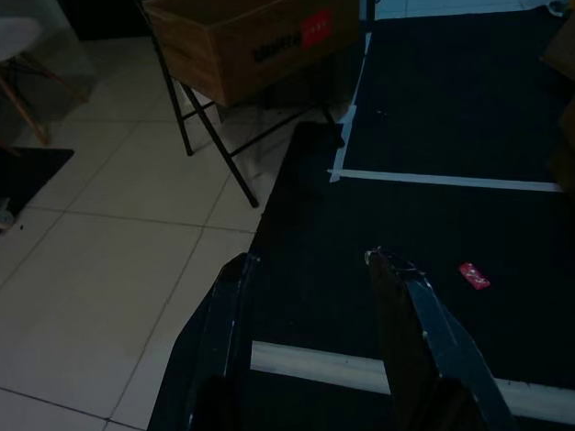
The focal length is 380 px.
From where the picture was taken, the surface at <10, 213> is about 124.3 centimeters away.
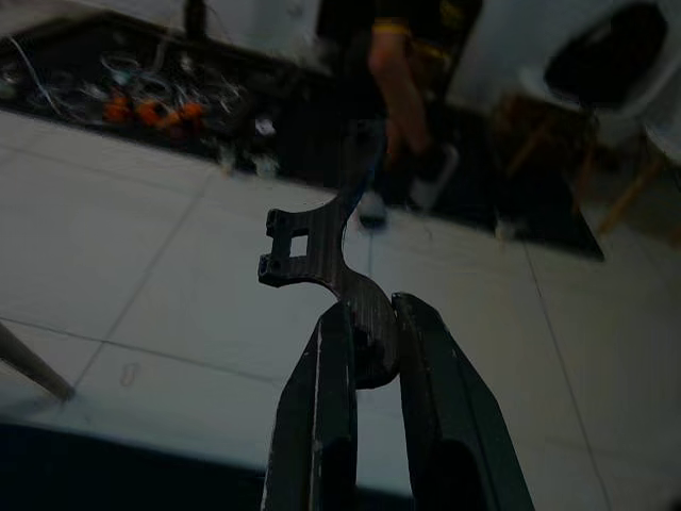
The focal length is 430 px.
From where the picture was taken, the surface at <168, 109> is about 149.8 centimeters away.
